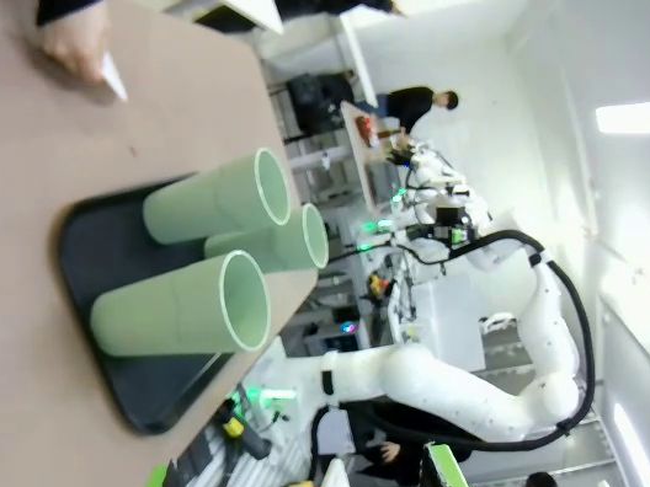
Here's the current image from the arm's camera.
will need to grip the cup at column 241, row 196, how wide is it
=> 70 millimetres
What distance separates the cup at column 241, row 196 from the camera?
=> 453 millimetres
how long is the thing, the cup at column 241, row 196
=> 171 millimetres
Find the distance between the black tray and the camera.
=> 453 millimetres
